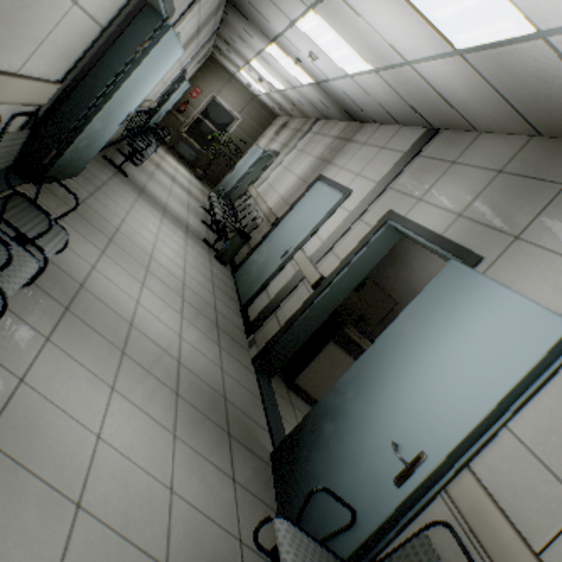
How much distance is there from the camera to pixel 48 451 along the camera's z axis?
2.55m

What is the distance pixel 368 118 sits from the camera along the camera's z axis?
822cm

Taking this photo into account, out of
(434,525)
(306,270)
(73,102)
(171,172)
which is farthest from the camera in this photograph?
(171,172)

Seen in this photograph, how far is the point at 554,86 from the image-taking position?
3564 millimetres

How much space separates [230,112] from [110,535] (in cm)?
1637

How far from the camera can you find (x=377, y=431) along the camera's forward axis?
3487 mm

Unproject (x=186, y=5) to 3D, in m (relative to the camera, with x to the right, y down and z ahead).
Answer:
(-0.99, -2.89, 5.20)

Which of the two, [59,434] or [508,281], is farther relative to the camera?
[508,281]

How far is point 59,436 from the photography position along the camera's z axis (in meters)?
2.69

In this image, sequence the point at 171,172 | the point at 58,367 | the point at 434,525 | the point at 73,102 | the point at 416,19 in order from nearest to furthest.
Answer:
the point at 434,525 → the point at 58,367 → the point at 416,19 → the point at 73,102 → the point at 171,172

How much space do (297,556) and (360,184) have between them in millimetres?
5145

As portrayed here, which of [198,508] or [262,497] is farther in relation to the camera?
[262,497]

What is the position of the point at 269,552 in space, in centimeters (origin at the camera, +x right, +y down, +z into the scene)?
(-8, 125, 281)

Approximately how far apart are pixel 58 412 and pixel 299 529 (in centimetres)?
131

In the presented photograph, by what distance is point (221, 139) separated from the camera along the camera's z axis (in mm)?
16147

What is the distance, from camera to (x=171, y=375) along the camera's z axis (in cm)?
419

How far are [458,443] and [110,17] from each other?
3.07 metres

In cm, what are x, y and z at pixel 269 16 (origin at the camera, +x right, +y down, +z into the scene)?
(-17, -374, 710)

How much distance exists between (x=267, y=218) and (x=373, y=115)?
2627 mm

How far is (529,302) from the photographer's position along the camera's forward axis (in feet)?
10.3

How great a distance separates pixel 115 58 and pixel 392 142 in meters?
3.87

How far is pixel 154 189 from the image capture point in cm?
972

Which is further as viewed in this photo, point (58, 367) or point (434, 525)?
point (58, 367)
